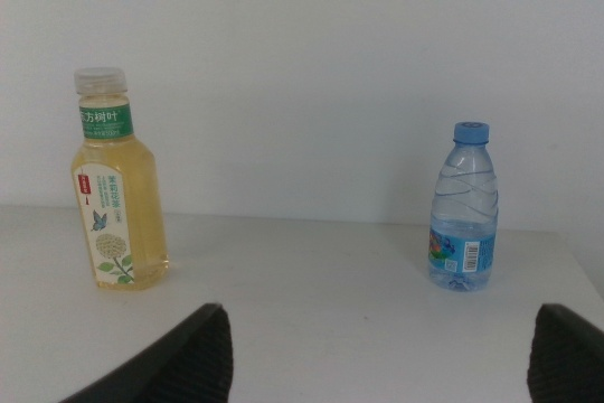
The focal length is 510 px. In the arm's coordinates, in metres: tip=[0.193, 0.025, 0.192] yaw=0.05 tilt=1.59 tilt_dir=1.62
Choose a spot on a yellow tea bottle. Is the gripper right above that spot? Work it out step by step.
Yellow tea bottle: at (115, 185)
Spot straight below the gripper: below the image
Offset right in the image ≈ -0.217 m
Offset up in the image ≈ 0.325 m
Image right, in the arm's axes = (cos(yaw), sin(yaw)) = (cos(0.05), sin(0.05)) = (0.999, 0.050)
Image up, in the arm's axes = (-sin(yaw), cos(yaw)) = (-0.050, 0.999)
Move = offset right * image right + offset up * image up = -0.217 * (0.999, 0.050) + 0.325 * (-0.050, 0.999) = (-0.233, 0.314) m
Target = tip + move = (0.193, 0.025) + (-0.233, 0.314) = (-0.040, 0.339) m
Distance to move = sqrt((-0.233)^2 + 0.314^2) = 0.391 m
Lined up (within 0.02 m)? 0.391 >= 0.02, so no
